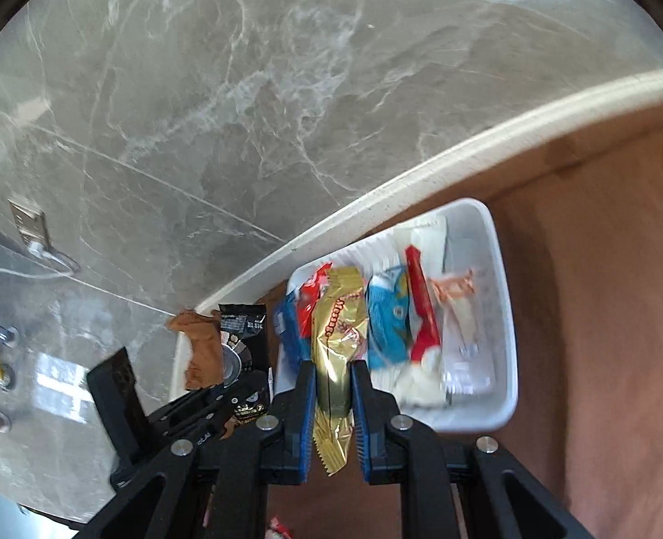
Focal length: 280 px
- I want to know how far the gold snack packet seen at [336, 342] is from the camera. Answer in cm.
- Approximately 11.0 centimetres.
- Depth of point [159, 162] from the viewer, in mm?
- Somewhere near 247 millimetres.
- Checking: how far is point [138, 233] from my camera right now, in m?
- About 0.351 metres.
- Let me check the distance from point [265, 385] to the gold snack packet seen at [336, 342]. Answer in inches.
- Just about 6.4 inches.
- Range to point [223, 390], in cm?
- 22.1 centimetres from the camera.
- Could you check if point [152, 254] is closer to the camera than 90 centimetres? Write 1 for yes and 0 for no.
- 1
